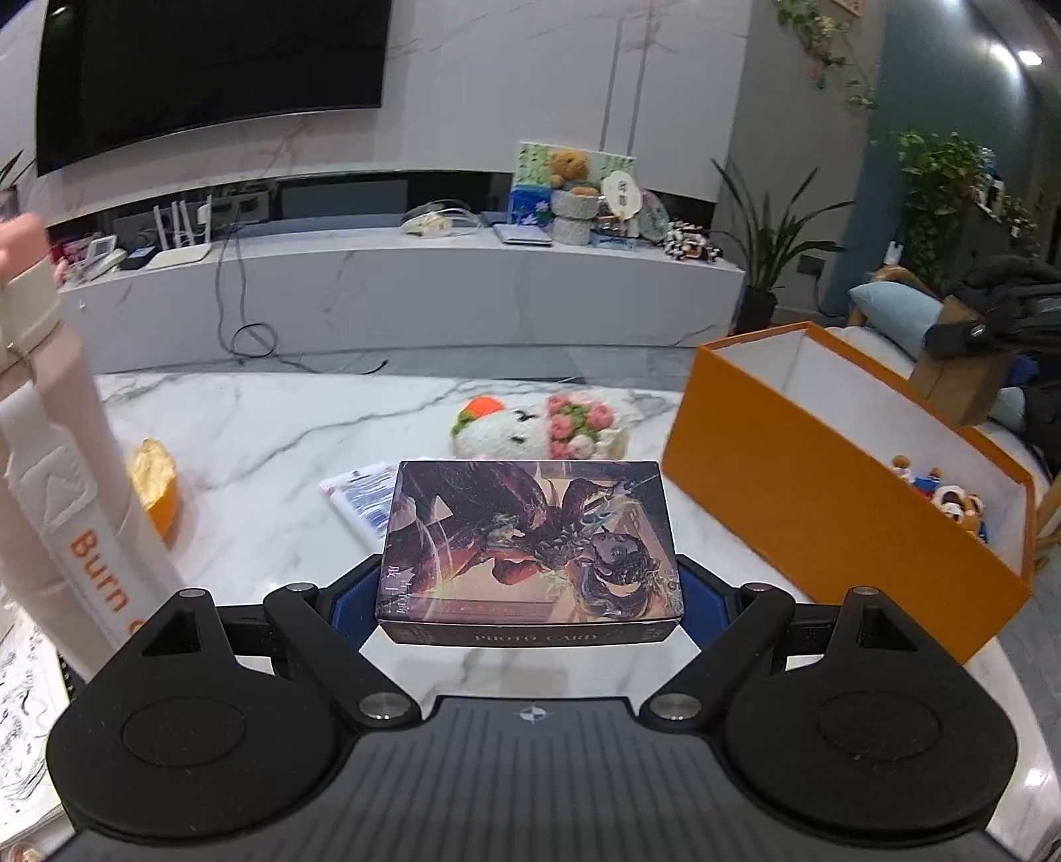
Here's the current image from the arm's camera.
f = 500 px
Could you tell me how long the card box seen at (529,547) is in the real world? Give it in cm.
Around 7.4 cm, longest side.
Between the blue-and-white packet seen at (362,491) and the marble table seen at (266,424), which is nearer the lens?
The blue-and-white packet is nearer.
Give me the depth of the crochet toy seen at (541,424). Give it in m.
About 0.311 m.
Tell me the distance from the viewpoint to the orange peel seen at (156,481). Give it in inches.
It's 10.3 in away.
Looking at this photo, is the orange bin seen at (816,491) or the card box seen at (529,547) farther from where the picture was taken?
My answer is the orange bin.
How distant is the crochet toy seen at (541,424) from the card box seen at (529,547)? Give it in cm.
Best guess: 19.2 cm.
